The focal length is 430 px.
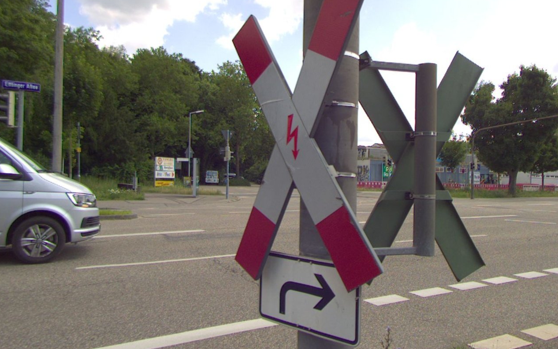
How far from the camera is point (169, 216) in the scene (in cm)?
1246

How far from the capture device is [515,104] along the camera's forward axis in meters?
44.7

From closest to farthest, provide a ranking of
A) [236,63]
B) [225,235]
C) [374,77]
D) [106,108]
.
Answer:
[236,63] < [374,77] < [225,235] < [106,108]

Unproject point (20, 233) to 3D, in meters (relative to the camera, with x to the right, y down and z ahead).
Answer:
(-3.83, 0.84, 6.58)

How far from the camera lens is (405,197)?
2298 millimetres

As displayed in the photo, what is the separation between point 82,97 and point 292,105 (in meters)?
22.5

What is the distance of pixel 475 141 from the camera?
133ft

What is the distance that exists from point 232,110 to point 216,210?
45.2m

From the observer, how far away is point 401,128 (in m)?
2.37

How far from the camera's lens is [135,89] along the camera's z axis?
55990 mm

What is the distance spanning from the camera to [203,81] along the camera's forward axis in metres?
61.6

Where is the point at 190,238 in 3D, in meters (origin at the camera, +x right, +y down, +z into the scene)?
(-1.73, 1.21, 8.58)

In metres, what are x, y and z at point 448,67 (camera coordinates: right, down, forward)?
(0.95, -0.57, 2.39)

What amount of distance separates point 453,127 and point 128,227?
8.90 metres

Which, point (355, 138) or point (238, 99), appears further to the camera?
point (238, 99)

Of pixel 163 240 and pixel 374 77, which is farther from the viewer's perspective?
pixel 163 240

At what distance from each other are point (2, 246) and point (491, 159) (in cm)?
4254

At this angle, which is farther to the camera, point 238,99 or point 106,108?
point 238,99

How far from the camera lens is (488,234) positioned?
32.9 feet

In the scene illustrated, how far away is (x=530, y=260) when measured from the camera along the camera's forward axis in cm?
716

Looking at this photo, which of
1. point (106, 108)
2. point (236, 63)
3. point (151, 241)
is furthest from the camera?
point (106, 108)

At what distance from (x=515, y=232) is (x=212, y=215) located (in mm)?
8006

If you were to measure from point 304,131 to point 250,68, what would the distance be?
42cm
